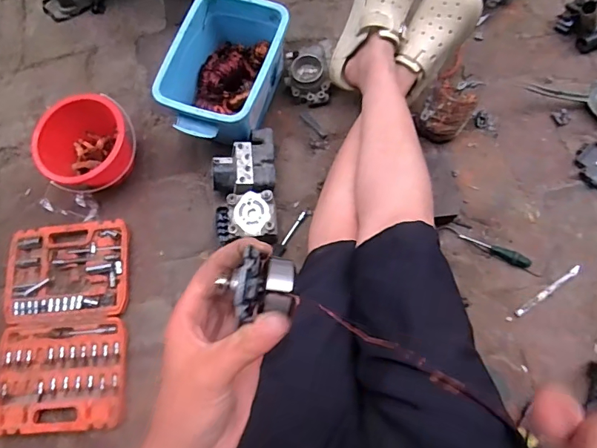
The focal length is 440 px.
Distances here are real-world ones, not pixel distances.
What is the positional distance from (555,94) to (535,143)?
0.10 metres

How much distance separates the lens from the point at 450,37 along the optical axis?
0.77 m

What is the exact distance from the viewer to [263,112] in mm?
900

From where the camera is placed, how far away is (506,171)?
33.13 inches

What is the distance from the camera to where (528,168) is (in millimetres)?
839

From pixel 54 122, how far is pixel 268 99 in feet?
1.36

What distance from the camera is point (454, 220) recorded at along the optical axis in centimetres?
83.3

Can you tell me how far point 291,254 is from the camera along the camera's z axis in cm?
84.8

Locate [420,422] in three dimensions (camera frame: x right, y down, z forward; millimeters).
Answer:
(127, 208, 473)

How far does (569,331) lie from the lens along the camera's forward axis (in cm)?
76.2

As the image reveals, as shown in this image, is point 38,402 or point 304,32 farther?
point 304,32

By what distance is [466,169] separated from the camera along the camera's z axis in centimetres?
85.1

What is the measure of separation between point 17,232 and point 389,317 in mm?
763

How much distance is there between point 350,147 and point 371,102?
80mm

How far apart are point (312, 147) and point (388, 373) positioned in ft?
1.67

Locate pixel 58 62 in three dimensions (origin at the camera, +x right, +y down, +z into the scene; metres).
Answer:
(-0.553, -0.371, 0.993)

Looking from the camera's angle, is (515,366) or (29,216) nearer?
(515,366)

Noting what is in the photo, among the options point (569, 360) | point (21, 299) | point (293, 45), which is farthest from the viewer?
point (293, 45)

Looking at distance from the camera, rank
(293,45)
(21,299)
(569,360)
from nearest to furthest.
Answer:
(569,360) → (21,299) → (293,45)

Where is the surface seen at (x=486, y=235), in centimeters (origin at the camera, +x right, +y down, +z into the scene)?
(33.9, 2.1, 82.7)

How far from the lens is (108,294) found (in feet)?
2.72

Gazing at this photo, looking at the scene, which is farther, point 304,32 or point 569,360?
point 304,32

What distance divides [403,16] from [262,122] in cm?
32.9
